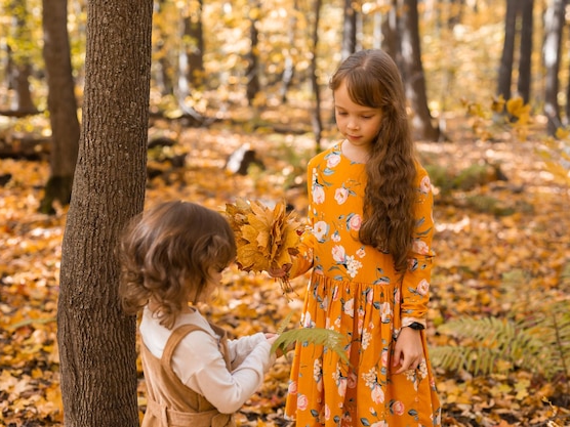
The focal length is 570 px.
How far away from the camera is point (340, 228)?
237cm

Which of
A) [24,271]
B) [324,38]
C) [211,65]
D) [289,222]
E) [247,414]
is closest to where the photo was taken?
[289,222]

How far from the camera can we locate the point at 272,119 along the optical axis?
705 inches

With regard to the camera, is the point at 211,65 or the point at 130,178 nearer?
the point at 130,178

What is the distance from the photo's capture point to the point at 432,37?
26.5 metres

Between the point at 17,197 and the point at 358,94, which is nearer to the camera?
the point at 358,94

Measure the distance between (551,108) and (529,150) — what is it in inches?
61.1

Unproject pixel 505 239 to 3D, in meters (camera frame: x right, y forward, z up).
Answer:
(2.77, 7.12, -0.32)

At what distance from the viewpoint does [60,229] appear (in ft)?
21.6

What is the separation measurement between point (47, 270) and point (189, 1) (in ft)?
18.5

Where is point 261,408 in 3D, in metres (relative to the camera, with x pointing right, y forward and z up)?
(-0.14, 3.47, -1.19)

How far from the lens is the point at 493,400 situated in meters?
3.55

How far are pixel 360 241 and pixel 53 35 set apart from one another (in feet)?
20.0

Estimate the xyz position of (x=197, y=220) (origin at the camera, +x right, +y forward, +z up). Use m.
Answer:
(-0.26, 1.72, -0.02)

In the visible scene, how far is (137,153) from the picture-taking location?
2389 millimetres

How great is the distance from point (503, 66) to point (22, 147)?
14245 millimetres

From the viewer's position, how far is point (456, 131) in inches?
719

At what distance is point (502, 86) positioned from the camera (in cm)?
1754

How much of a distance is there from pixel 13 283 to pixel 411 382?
3924 mm

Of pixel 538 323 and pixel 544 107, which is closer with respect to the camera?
pixel 538 323

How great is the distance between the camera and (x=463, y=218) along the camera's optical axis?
8.02 m

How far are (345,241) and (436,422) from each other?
0.89 m

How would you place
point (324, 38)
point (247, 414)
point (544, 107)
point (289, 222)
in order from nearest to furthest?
point (289, 222) < point (247, 414) < point (544, 107) < point (324, 38)
